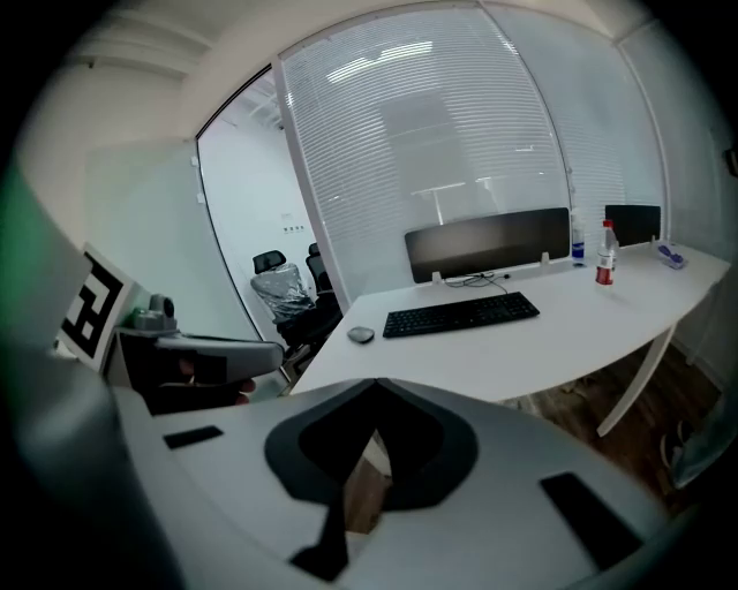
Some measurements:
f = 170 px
Q: Need depth of the mouse at (360,335) from the camera. Report lengths in centimeters. Leave out the unit.
A: 52.1
Q: Between point (364,356) and the mouse at (360,335), how far is it? Report lengths in centimeters. Leave out the unit.
A: 8.7
Q: Which is farther away in this picture, point (518,214) or point (269,337)?
A: point (269,337)
Q: Tell me which of point (467,384) and point (444,293) sits nearer to the lens.
A: point (467,384)
Q: Depth reading at point (364,356)? Report lengths in centimeters. Leave out the unit.
A: 44.5
Q: Please report the distance between the lens and point (309,282). Report lengths in centimeters. Leave out the unit.
A: 236.0
Q: Guess how far point (281,144) is from the lens. Report lengths in centimeters. Leave out the unit.
A: 215.3
